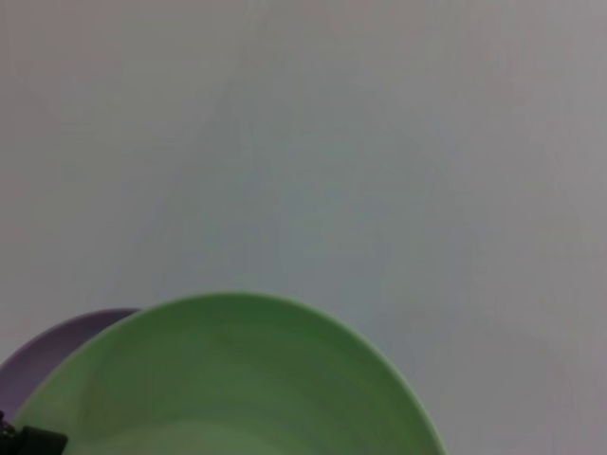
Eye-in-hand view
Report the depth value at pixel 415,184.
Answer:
62.1 centimetres.
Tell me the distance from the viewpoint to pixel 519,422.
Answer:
55.1 centimetres.
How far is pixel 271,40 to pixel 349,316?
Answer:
33.7 centimetres.
